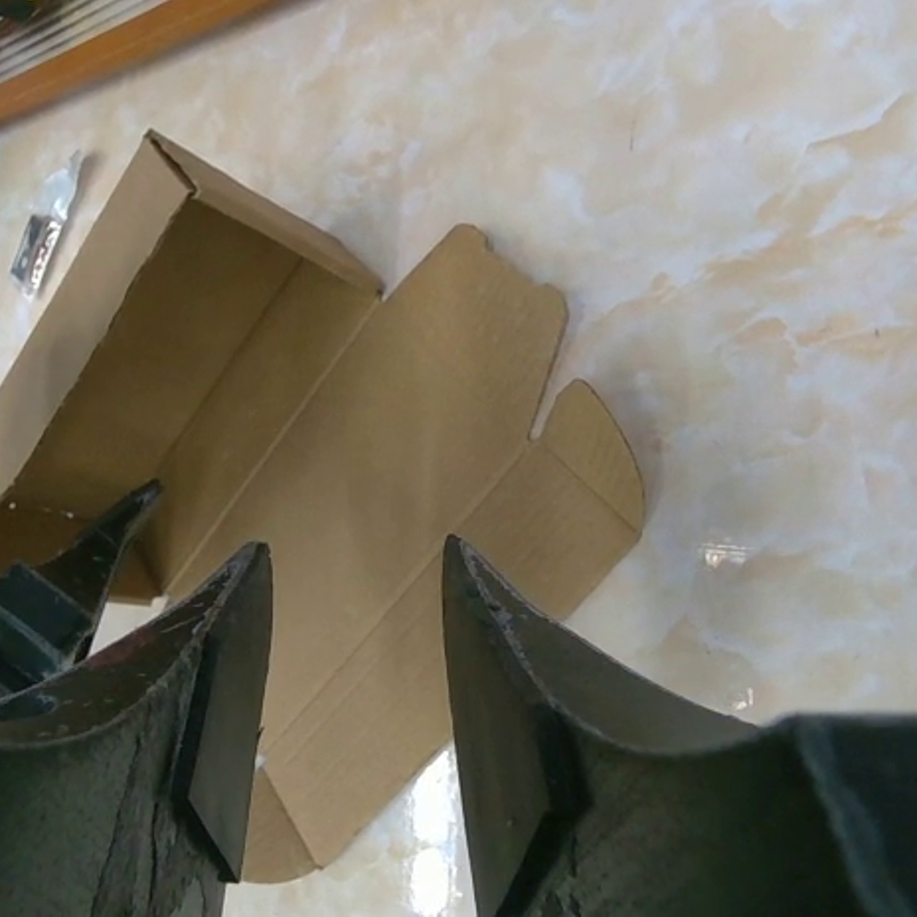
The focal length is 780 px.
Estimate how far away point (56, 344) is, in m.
0.286
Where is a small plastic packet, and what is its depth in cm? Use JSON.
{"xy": [50, 214], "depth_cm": 47.4}
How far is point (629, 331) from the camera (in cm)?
25.6
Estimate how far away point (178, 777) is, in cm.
6.9
